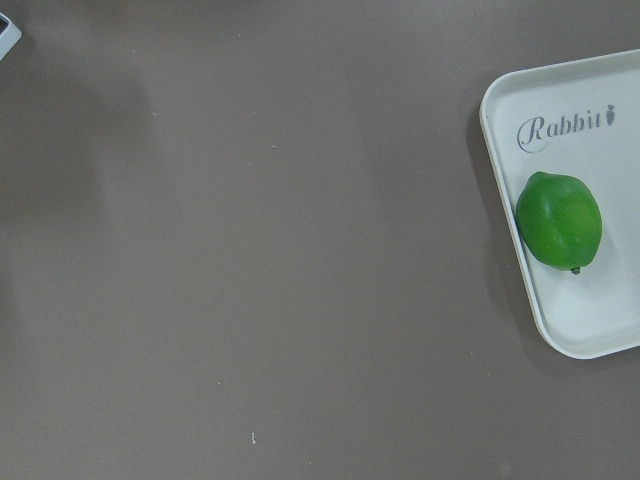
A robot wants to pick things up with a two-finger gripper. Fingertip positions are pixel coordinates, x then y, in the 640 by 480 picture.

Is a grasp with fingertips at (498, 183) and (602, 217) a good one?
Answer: Yes

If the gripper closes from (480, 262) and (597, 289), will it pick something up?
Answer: No

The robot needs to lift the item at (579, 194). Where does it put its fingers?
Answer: [[528, 167], [572, 284]]

